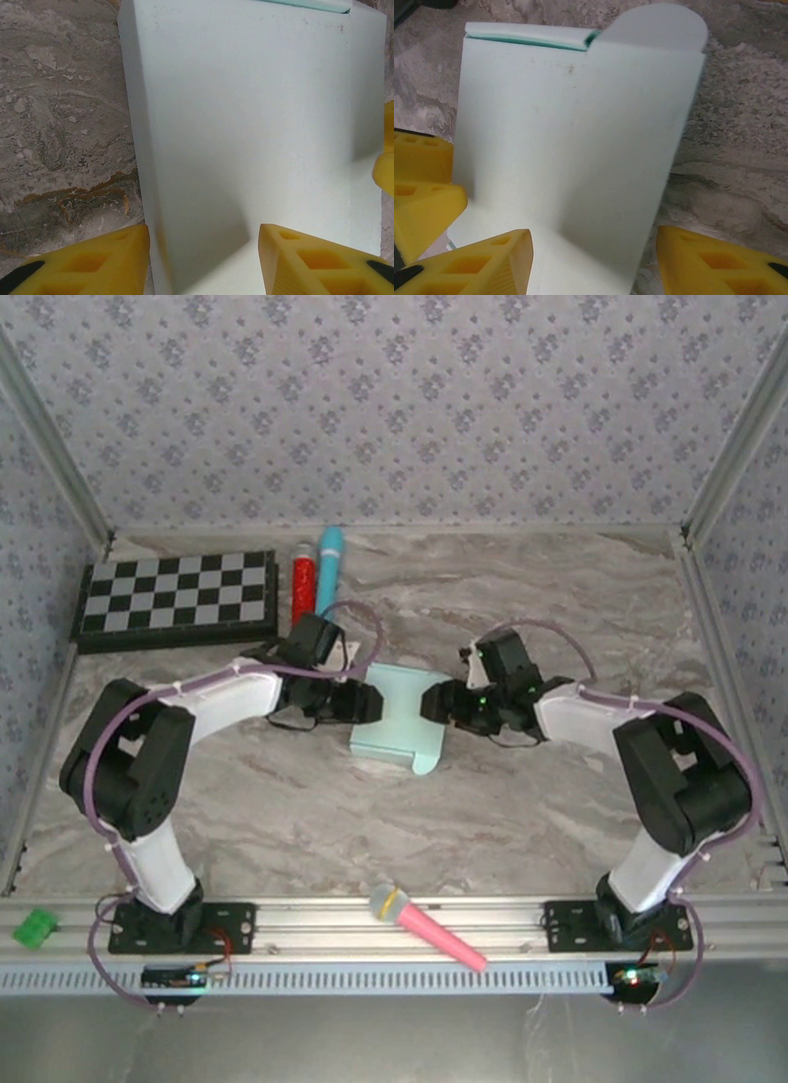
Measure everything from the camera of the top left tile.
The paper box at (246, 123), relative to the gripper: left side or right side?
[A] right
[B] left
[A] right

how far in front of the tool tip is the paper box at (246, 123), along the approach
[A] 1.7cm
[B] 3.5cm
[A] 1.7cm

